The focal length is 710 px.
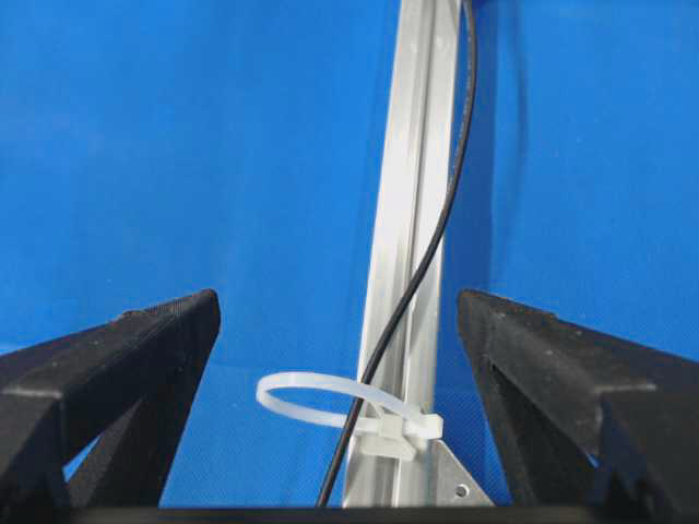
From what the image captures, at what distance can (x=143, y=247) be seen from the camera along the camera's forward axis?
1.066 feet

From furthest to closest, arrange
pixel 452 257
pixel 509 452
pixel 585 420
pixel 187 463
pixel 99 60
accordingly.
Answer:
pixel 99 60 → pixel 452 257 → pixel 187 463 → pixel 509 452 → pixel 585 420

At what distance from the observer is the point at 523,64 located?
1.198 ft

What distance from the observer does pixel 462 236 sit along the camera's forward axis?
0.321 metres

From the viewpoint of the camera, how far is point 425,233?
293 millimetres

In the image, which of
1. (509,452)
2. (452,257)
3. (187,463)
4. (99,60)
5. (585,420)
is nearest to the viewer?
(585,420)

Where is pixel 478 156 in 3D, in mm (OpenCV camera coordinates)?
(64, -55, 341)

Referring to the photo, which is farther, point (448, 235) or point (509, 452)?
point (448, 235)

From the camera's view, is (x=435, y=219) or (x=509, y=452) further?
(x=435, y=219)

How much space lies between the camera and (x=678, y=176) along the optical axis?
0.332 metres

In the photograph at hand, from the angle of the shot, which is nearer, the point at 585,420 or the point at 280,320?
the point at 585,420

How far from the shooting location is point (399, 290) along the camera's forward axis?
11.08 inches

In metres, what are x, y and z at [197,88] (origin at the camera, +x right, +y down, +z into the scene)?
(-0.077, -0.095, 0.367)

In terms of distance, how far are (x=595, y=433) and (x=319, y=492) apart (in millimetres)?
201

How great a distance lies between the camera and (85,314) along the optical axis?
310mm

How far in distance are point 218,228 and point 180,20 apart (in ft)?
0.449

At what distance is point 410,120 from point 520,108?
6.9 cm

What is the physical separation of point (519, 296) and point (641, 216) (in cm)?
7.1

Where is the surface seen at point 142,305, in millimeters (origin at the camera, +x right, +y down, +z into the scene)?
(-89, 15, 311)

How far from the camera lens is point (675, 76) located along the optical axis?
359 mm

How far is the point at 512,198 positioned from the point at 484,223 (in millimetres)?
20

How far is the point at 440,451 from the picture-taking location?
10.02 inches

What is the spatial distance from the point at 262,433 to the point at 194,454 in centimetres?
2.8
